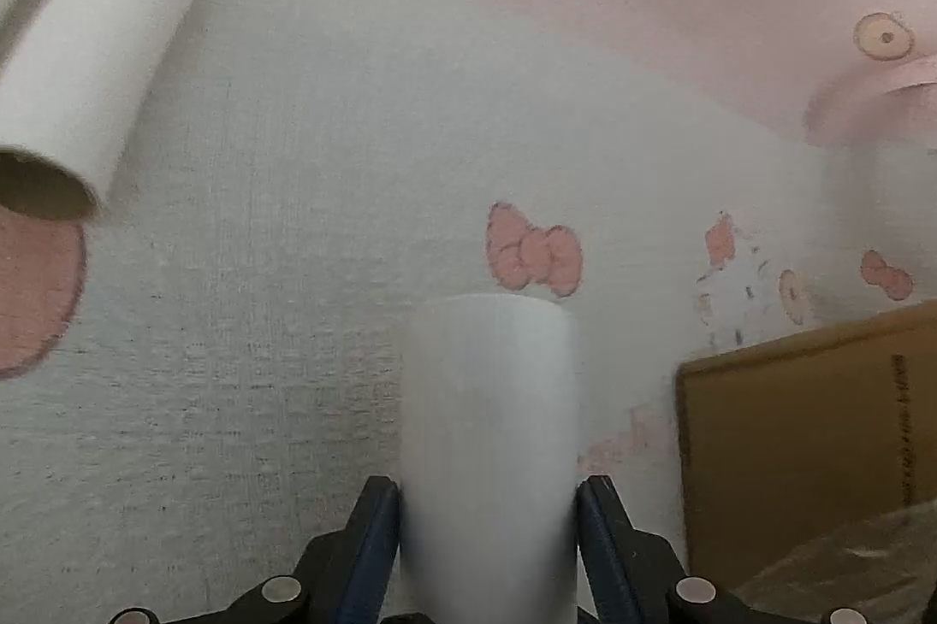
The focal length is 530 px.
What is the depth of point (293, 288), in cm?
14.8
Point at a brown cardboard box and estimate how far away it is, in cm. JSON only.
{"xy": [813, 433], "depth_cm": 20.6}
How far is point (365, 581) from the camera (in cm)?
8.8
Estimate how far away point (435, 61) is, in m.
0.197
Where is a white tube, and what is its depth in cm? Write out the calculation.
Pixel: (489, 367)
Edge pixels: (403, 504), (572, 504)
Apparent size = 572 - 403 = 169 px
Real size ~ 3.7 cm
Distance from the camera = focal length * real size / apparent size = 530 * 3.7 / 169 = 11.6 cm
